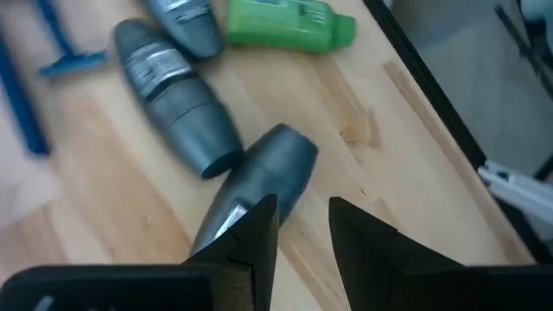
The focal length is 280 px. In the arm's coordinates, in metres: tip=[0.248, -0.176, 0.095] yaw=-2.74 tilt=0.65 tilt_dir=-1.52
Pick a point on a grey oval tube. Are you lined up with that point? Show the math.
Grey oval tube: at (260, 182)
Where the gripper would land if lowered vertically: (263, 217)
Offset right in the picture ~ -0.009 m
Offset up in the picture ~ 0.017 m
Picture right, in the arm's axes = (cos(yaw), sin(yaw)) = (cos(-2.74), sin(-2.74)) = (-0.920, -0.391)
Picture up, in the arm's axes = (-sin(yaw), cos(yaw)) = (0.391, -0.920)
Move = offset right * picture right + offset up * picture up = -0.009 * (-0.920, -0.391) + 0.017 * (0.391, -0.920) = (0.015, -0.012) m
Goal = tip + move = (0.248, -0.176) + (0.015, -0.012) = (0.263, -0.188) m
Length of the move = sqrt(0.015**2 + (-0.012)**2) = 0.019 m
Lined up (within 0.02 m)? 0.019 < 0.02, so yes
